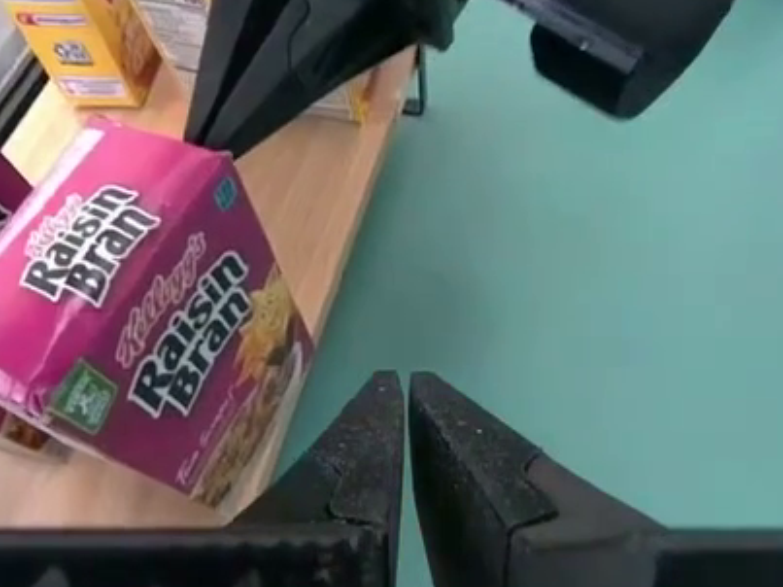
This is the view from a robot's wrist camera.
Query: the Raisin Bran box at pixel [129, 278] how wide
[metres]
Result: Maybe 0.073 m.
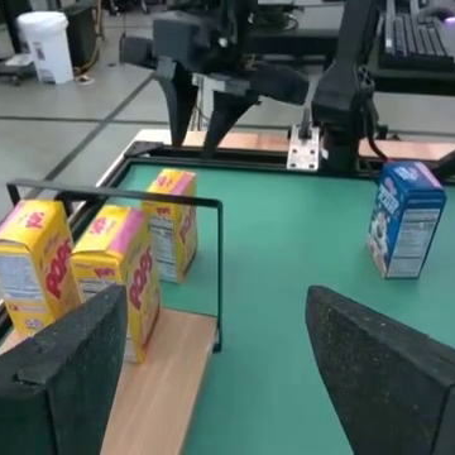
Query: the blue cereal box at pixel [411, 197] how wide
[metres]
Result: Maybe 0.071 m.
